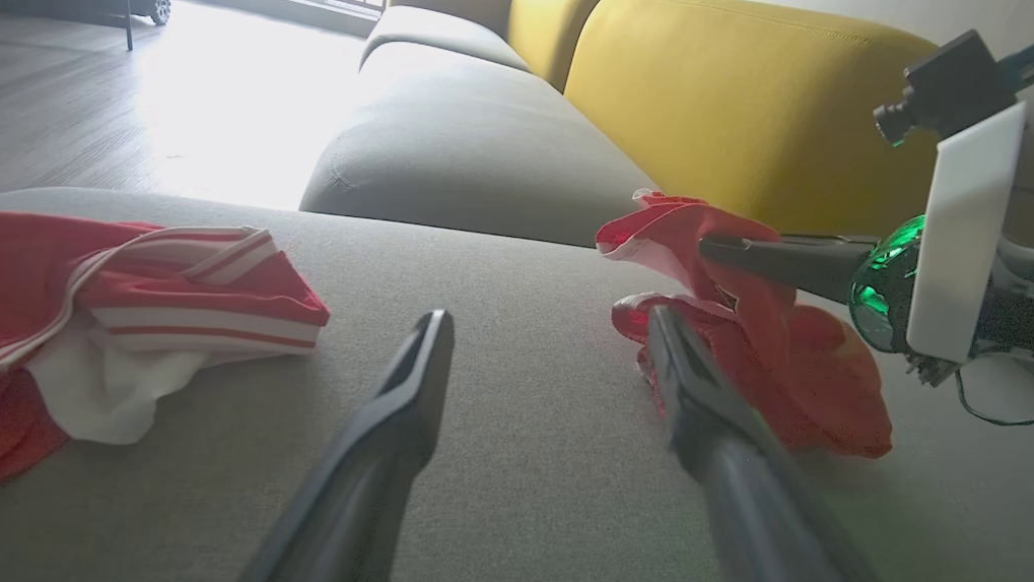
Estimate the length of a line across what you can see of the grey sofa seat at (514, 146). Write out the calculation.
Physical size ~ 49.6 cm
Edge pixels: (343, 125), (631, 161)
Size in pixels = sqrt((631 - 343)**2 + (161 - 125)**2) = 290 px
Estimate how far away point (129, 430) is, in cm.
19.7
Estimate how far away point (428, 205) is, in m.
0.613
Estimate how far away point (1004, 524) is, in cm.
30.5
